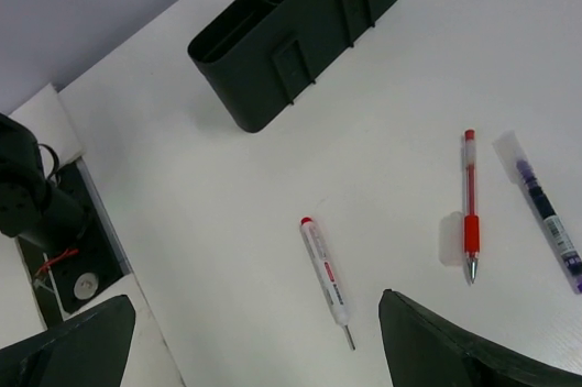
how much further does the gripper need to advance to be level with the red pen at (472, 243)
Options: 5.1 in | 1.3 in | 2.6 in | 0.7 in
5.1 in
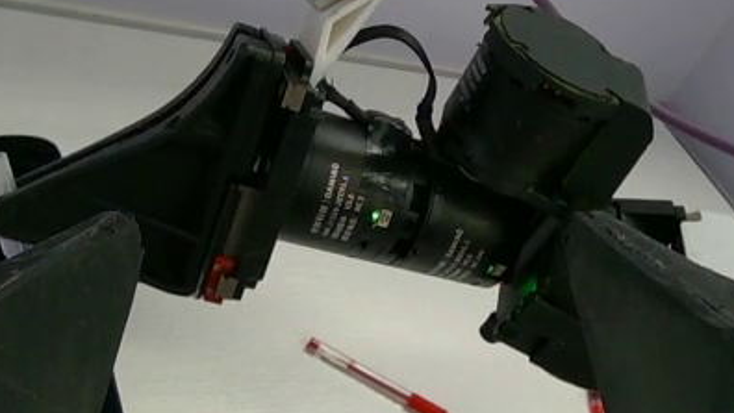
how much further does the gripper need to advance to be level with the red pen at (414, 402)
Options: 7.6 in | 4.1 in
4.1 in
